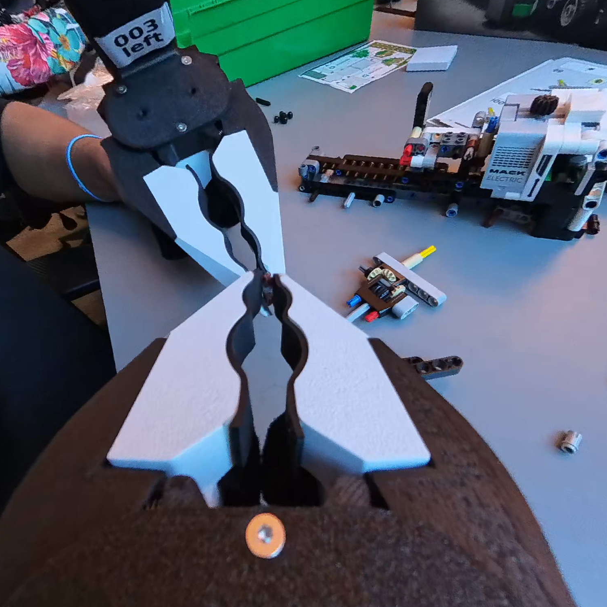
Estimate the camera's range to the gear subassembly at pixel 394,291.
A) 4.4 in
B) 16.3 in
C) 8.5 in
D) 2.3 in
C) 8.5 in
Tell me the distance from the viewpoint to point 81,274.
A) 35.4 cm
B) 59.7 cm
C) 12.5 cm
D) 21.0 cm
A) 35.4 cm
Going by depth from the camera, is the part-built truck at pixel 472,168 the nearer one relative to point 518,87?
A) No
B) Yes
B) Yes
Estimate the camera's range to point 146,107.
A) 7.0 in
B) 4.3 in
A) 7.0 in
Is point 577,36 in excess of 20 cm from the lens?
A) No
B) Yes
B) Yes
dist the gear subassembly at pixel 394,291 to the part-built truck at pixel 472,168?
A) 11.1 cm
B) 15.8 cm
A) 11.1 cm
